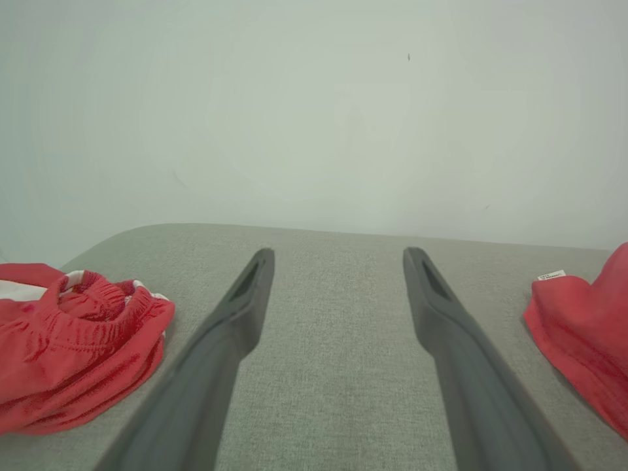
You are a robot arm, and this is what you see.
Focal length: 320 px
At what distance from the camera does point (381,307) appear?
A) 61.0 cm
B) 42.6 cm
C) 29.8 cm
C)
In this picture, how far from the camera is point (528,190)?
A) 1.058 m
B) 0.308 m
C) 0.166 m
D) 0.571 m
D)
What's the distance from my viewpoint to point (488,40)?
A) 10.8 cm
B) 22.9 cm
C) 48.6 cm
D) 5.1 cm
C)
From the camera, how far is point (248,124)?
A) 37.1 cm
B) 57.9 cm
B)
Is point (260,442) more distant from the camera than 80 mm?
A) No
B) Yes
B)
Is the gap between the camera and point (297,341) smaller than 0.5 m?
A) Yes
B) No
A)
